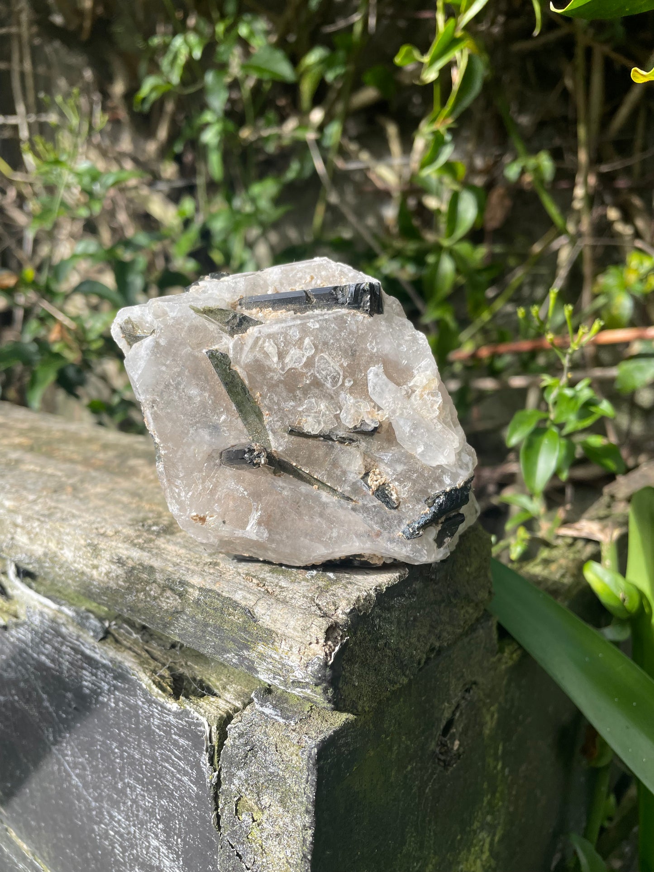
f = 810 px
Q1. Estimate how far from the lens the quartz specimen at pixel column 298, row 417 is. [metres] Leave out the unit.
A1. 0.222

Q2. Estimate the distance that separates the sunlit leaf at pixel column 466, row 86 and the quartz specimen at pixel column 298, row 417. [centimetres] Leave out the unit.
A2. 17.9

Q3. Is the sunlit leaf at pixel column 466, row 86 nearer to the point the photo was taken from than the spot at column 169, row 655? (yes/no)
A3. no

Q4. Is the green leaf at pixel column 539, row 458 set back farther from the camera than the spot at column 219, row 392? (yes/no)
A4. yes

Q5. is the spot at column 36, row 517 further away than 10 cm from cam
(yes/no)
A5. yes

